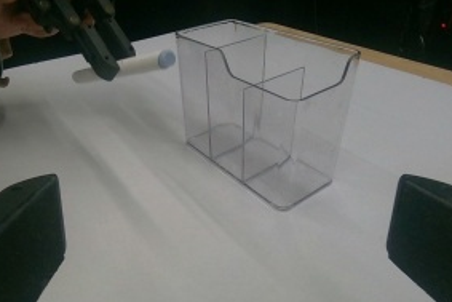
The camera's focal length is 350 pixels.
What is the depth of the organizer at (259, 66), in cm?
27.6
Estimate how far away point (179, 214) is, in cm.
25.2
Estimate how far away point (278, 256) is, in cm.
21.6
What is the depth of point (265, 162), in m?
0.24
